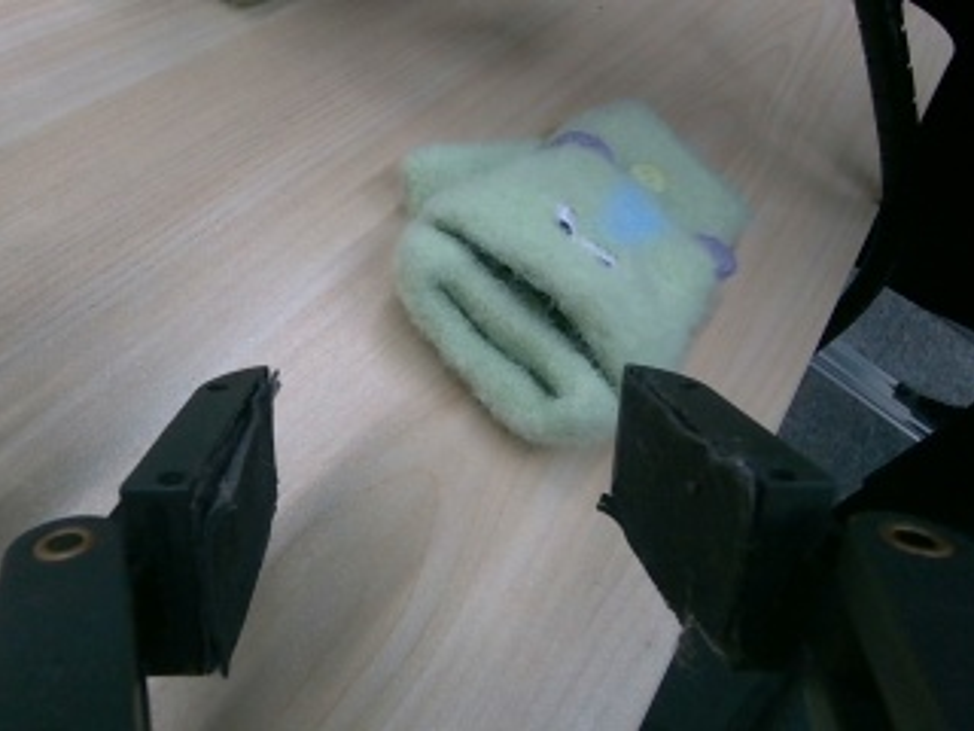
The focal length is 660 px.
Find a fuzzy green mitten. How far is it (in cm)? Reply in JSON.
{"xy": [564, 260], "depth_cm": 14.3}
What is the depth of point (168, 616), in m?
0.07
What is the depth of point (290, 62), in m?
0.20
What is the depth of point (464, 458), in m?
0.15
